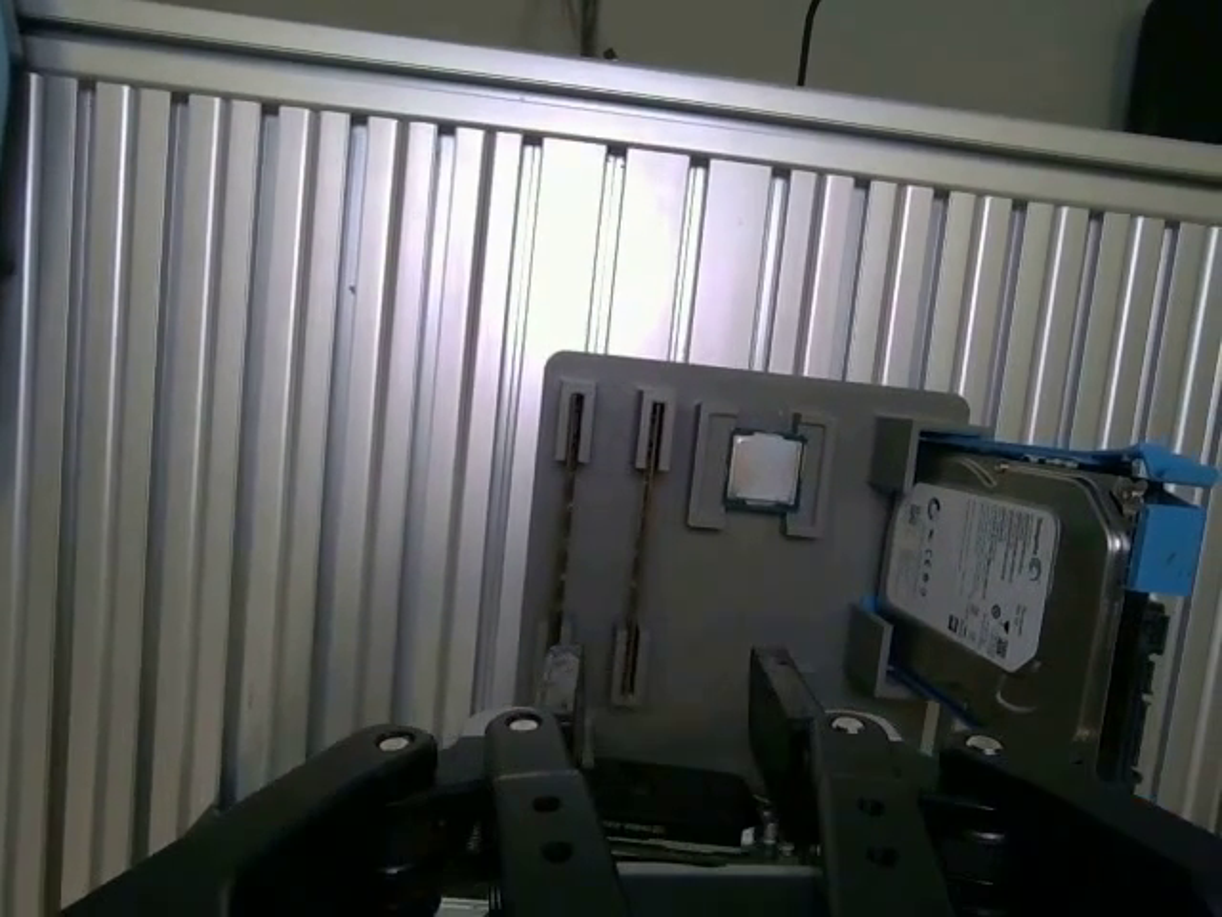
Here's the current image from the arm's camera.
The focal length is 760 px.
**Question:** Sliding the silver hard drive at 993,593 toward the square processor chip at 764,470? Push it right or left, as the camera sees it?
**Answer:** Left

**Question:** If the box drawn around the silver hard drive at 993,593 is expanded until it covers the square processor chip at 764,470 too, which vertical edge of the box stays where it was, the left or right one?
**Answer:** Right

